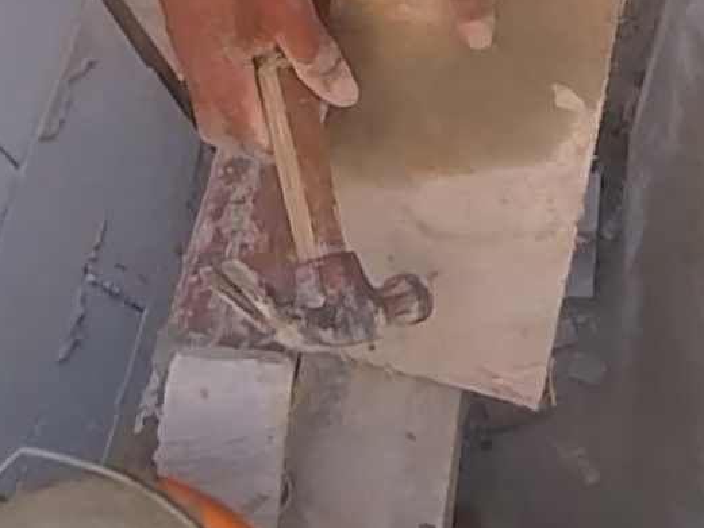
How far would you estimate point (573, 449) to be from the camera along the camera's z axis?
234.7 centimetres

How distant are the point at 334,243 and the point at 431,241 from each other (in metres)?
0.11

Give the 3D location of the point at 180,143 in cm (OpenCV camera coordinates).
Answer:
(-27.3, -19.9, 140.2)

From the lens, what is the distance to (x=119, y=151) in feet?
3.99

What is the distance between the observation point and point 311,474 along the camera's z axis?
0.58 meters

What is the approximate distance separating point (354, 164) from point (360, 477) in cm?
21.1

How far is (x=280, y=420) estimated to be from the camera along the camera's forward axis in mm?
543

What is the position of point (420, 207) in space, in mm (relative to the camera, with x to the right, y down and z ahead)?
(43, -35, 514)

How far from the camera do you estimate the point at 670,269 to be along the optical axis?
4.787 ft

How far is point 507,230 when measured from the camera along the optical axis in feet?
1.65

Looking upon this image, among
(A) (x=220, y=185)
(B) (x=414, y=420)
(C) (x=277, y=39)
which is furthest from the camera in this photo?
(A) (x=220, y=185)

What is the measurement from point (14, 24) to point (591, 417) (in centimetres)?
187.2

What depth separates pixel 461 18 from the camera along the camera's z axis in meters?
0.43

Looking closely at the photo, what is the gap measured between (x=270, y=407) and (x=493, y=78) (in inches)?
9.48

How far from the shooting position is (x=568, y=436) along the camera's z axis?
7.748 feet

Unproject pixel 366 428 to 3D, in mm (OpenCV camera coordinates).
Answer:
(12, 109, 592)

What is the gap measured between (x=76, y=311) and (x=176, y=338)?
576 mm

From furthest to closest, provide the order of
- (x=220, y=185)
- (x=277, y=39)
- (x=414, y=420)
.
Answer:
(x=220, y=185) → (x=414, y=420) → (x=277, y=39)

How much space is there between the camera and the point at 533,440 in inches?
93.68

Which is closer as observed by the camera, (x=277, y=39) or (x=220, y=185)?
(x=277, y=39)

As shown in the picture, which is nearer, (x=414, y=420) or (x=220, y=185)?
(x=414, y=420)

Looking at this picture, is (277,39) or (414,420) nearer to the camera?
(277,39)

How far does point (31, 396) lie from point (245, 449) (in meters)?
0.65
